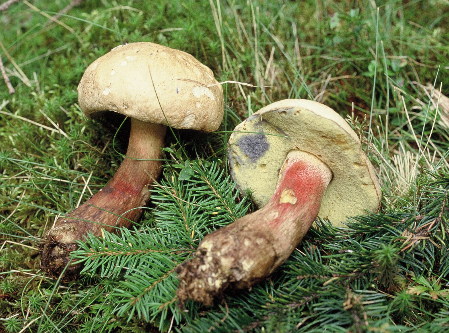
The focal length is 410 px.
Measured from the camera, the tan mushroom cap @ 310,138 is 24.0 cm away.
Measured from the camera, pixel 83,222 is 25.7 cm away.
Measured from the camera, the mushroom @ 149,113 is 24.0 cm away.
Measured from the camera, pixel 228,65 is 35.0 cm away.
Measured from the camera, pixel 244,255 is 20.6 cm away.
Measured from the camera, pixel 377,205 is 25.7 cm away.
